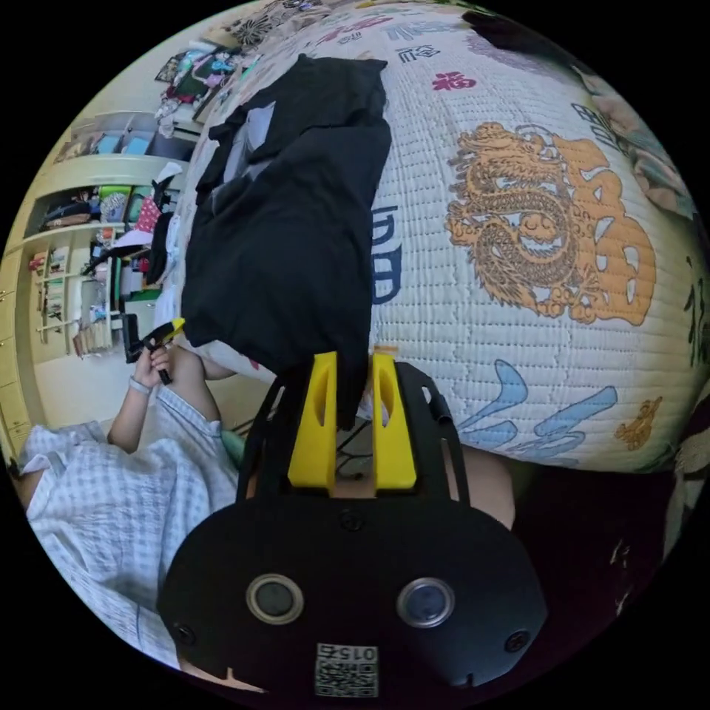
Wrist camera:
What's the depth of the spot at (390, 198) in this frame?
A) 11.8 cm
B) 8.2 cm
A
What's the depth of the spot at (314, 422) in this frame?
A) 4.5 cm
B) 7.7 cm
B
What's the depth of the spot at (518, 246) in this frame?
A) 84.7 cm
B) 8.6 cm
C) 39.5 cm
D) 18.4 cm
B
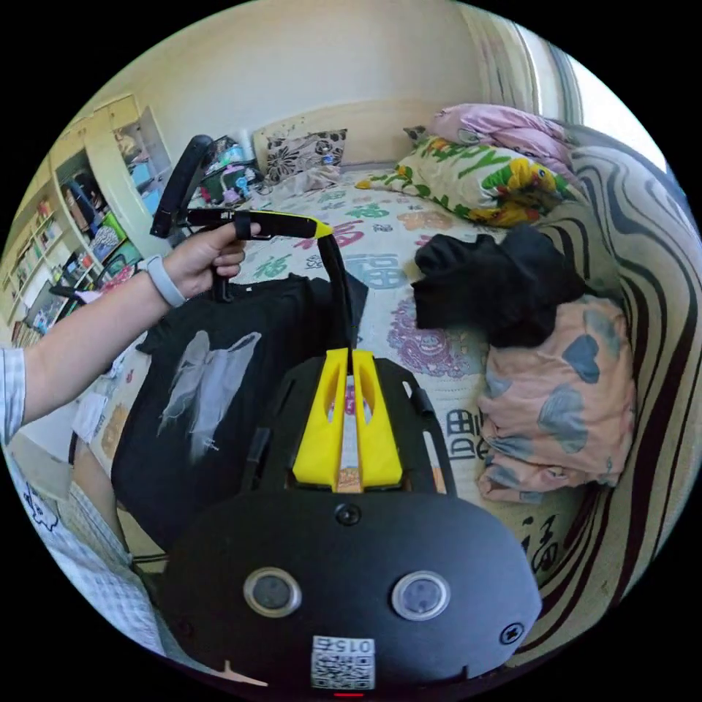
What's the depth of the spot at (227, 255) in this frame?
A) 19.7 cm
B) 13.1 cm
A
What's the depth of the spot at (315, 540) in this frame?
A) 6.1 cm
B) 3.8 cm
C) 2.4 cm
B
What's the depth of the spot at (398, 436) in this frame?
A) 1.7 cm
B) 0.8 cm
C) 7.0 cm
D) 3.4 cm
C
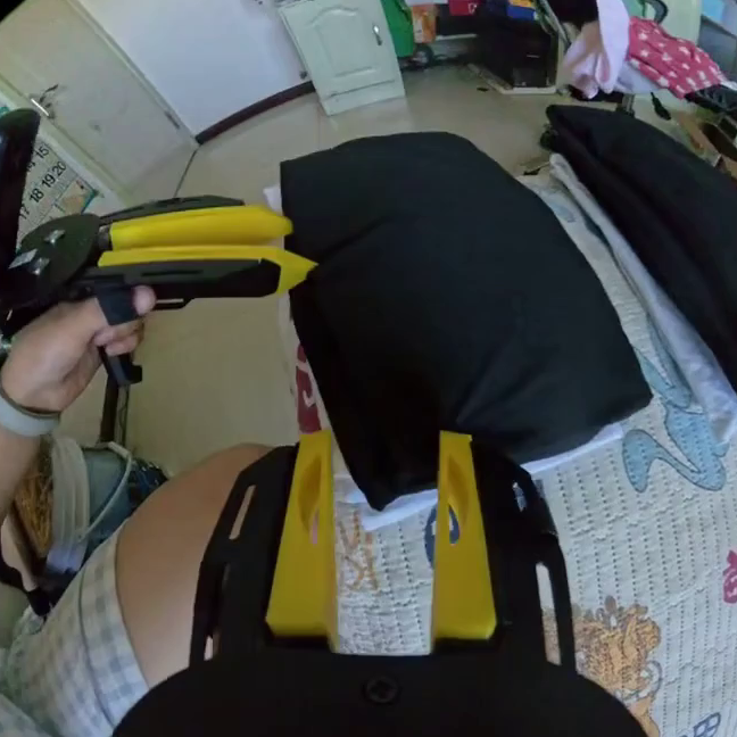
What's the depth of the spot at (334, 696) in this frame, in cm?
3.2 cm.
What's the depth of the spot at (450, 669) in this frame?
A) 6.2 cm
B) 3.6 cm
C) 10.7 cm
B
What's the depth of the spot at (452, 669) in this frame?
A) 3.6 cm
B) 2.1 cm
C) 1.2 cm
A
